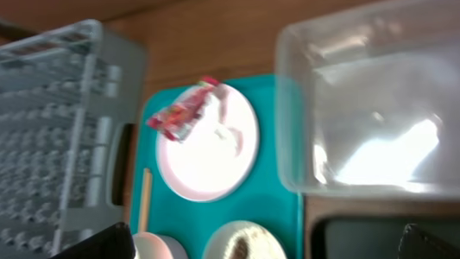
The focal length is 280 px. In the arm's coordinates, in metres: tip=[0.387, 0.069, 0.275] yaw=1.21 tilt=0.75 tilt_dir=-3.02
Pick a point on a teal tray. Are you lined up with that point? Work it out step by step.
Teal tray: at (262, 203)
Where the gripper would land if it went straight down: (355, 210)
Error right in the image ≈ -0.127 m
Error up in the image ≈ 0.007 m
Image right, in the arm's axes = (cos(yaw), sin(yaw)) = (cos(1.21), sin(1.21)) = (0.353, 0.936)
Image up, in the arm's axes = (-sin(yaw), cos(yaw)) = (-0.936, 0.353)
Move = error right × image right + error up × image up = -0.127 × (0.353, 0.936) + 0.007 × (-0.936, 0.353) = (-0.051, -0.116) m
Target = tip + move = (0.387, 0.069) + (-0.051, -0.116) = (0.336, -0.047) m
Length of the move = √((-0.051)² + (-0.116)²) = 0.127 m
Lined up (within 0.02 m)? 0.127 ≥ 0.02, so no
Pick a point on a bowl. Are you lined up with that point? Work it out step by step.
Bowl: at (214, 249)
Where the gripper would land if it went straight down: (355, 210)
Error right in the image ≈ -0.189 m
Error up in the image ≈ -0.057 m
Image right, in the arm's axes = (cos(yaw), sin(yaw)) = (cos(1.21), sin(1.21)) = (0.353, 0.936)
Image up, in the arm's axes = (-sin(yaw), cos(yaw)) = (-0.936, 0.353)
Move = error right × image right + error up × image up = -0.189 × (0.353, 0.936) + (-0.057) × (-0.936, 0.353) = (-0.013, -0.197) m
Target = tip + move = (0.387, 0.069) + (-0.013, -0.197) = (0.374, -0.128) m
Length of the move = √((-0.013)² + (-0.197)²) = 0.197 m
Lined up (within 0.02 m)? 0.197 ≥ 0.02, so no
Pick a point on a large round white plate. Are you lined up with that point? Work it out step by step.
Large round white plate: at (204, 168)
Where the gripper would land if it went straight down: (355, 210)
Error right in the image ≈ -0.225 m
Error up in the image ≈ 0.058 m
Image right, in the arm's axes = (cos(yaw), sin(yaw)) = (cos(1.21), sin(1.21)) = (0.353, 0.936)
Image up, in the arm's axes = (-sin(yaw), cos(yaw)) = (-0.936, 0.353)
Move = error right × image right + error up × image up = -0.225 × (0.353, 0.936) + 0.058 × (-0.936, 0.353) = (-0.134, -0.190) m
Target = tip + move = (0.387, 0.069) + (-0.134, -0.190) = (0.253, -0.121) m
Length of the move = √((-0.134)² + (-0.190)²) = 0.232 m
Lined up (within 0.02 m)? 0.232 ≥ 0.02, so no
